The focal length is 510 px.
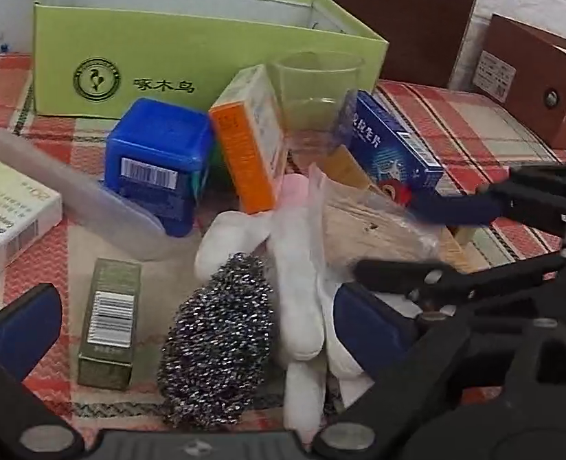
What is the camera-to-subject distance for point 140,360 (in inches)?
8.60

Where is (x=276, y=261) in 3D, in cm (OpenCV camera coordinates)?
(-0.3, 1.5, 24.2)

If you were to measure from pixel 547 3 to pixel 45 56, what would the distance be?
712mm

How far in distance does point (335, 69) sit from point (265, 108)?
0.094 meters

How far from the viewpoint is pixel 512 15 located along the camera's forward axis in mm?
649

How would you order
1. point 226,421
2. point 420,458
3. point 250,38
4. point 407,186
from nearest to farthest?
point 420,458
point 226,421
point 407,186
point 250,38

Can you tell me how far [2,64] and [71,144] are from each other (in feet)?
0.513

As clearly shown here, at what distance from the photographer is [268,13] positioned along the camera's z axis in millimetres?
501

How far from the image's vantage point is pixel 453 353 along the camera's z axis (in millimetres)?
90

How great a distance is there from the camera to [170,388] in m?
0.188

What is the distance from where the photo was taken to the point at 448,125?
52.8 centimetres

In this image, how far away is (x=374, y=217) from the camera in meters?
0.281

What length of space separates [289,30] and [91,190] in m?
0.195

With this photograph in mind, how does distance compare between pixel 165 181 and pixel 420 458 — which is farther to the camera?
pixel 165 181

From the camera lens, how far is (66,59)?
0.321 m

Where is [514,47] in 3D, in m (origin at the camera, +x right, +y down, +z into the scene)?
(0.314, -0.225, 0.593)

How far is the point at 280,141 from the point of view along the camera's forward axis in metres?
0.358

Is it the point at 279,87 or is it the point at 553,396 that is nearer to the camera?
the point at 553,396

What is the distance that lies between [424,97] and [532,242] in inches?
9.45

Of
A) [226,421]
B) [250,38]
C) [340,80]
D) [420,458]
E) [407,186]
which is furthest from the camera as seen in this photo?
[340,80]

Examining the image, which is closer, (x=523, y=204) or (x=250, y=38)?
(x=523, y=204)

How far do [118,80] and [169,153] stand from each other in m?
0.127

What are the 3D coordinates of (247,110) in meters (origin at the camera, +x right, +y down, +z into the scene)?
(-0.019, -0.066, 0.277)
